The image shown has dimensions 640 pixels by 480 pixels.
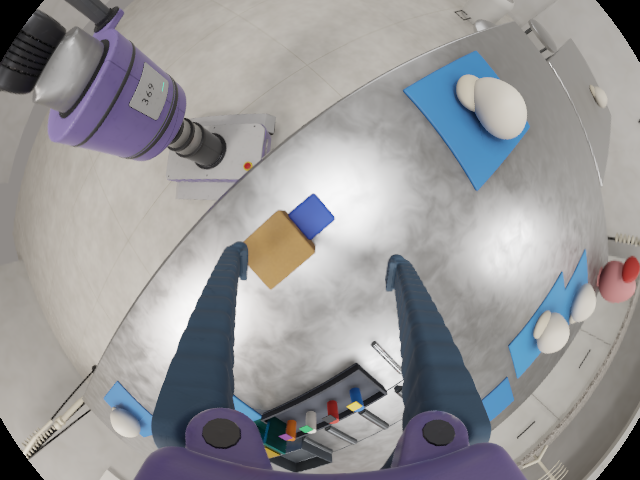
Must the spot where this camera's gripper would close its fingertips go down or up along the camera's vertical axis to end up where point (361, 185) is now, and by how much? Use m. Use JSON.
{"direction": "up", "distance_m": 0.137}

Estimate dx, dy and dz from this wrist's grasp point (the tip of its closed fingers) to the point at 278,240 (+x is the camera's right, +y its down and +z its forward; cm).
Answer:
(-6.2, -3.3, 3.9)

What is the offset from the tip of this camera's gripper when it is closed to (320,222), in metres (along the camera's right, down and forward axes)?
(0.004, -0.063, 0.064)

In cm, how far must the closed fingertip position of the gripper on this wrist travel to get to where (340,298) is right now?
15.9

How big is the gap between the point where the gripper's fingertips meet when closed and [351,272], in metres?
0.141

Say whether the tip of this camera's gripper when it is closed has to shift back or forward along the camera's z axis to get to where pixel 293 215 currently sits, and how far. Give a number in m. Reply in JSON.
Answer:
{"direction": "forward", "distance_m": 0.062}

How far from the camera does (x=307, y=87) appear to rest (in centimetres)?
115.1

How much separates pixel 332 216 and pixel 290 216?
0.230ft

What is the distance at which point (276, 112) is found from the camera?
1.169 m

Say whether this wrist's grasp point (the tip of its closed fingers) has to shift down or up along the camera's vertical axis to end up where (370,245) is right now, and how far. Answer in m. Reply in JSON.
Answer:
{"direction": "up", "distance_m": 0.024}

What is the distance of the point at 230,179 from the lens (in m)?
0.996

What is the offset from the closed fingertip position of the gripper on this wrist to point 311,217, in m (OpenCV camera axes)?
(-0.011, -0.072, 0.063)

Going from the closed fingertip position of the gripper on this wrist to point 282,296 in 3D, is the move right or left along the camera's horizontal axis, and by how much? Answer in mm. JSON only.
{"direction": "left", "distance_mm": 72}

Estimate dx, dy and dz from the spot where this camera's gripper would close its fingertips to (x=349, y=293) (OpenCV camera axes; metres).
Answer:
(0.062, 0.073, 0.128)

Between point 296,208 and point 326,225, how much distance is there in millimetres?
57

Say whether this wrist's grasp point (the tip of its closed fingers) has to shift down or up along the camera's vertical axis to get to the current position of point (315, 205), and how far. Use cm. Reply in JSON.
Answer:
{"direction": "up", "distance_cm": 9.1}

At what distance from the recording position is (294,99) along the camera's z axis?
116.0 centimetres

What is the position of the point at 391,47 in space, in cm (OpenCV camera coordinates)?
(51.9, -139.8, 110.9)

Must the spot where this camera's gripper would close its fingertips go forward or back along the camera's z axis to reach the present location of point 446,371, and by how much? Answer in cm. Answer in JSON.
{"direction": "back", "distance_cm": 23.7}

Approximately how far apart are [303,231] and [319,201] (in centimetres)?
5.7
